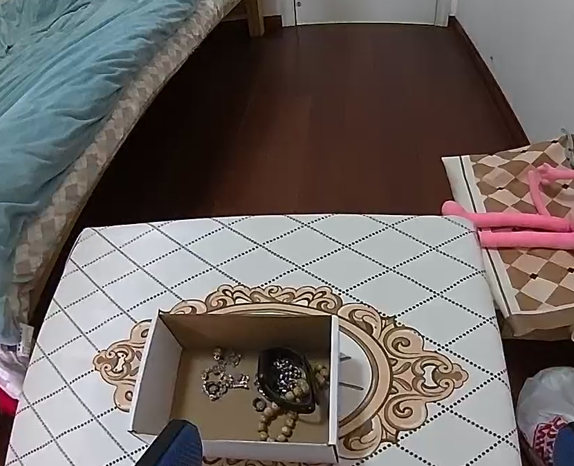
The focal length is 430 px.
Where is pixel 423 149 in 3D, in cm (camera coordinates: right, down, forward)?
(44.4, -28.8, 136.0)

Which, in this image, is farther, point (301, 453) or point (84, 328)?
point (84, 328)

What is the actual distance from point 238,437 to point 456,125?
1.392 m

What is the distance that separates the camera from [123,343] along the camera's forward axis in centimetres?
46.4

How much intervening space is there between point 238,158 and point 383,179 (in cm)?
49.2

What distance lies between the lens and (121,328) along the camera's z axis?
479 millimetres

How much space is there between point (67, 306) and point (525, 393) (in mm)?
802

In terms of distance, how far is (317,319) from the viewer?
14.80 inches

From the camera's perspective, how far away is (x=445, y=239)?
502 mm

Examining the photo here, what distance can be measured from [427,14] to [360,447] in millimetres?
2399

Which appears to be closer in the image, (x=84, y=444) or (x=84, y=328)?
(x=84, y=444)

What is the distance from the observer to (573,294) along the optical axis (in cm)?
65.0

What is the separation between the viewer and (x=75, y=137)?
2.376 feet

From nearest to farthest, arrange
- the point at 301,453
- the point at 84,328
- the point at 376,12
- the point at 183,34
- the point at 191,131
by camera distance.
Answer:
the point at 301,453 < the point at 84,328 < the point at 183,34 < the point at 191,131 < the point at 376,12

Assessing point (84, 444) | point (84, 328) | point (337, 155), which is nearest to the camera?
point (84, 444)

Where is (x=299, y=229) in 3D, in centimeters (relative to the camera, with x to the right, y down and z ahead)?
(1.6, -0.4, 54.2)

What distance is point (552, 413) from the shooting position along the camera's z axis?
1.939 feet

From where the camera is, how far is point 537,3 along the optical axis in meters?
1.037

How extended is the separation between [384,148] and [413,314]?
1.030 m

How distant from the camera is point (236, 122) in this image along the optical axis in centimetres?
159.3

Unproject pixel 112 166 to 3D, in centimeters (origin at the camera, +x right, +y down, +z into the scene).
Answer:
(-67.0, -26.6, 152.1)

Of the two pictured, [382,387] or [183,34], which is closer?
[382,387]

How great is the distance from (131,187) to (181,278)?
1.009 metres
